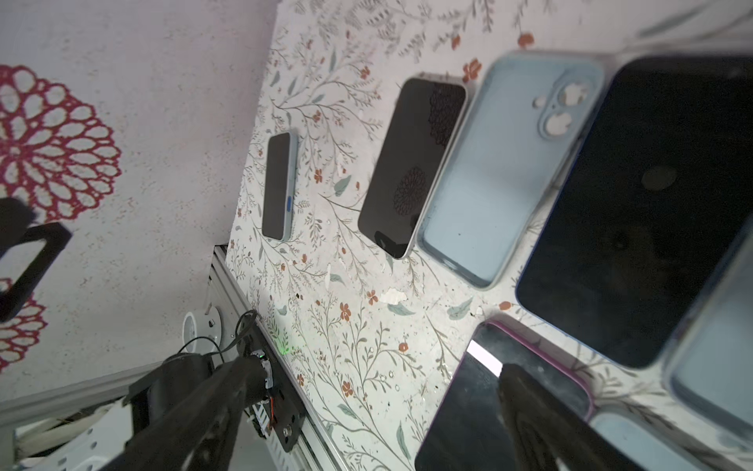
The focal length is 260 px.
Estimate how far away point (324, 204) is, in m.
0.336
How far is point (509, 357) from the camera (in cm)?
17.6
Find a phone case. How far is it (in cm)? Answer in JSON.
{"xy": [511, 149], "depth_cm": 19.0}
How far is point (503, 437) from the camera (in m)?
0.179
